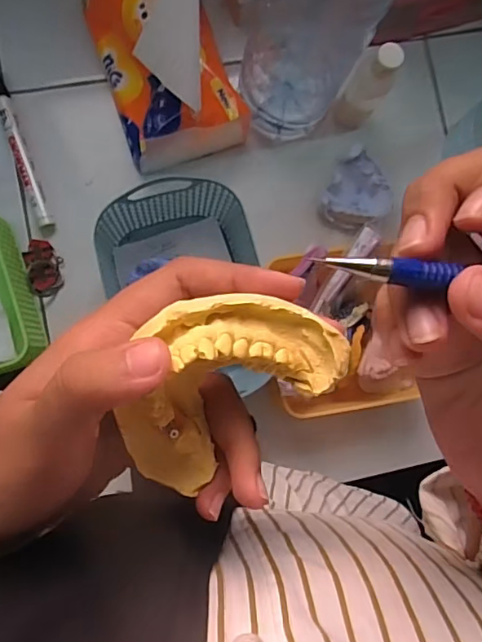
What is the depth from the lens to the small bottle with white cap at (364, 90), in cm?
45.9
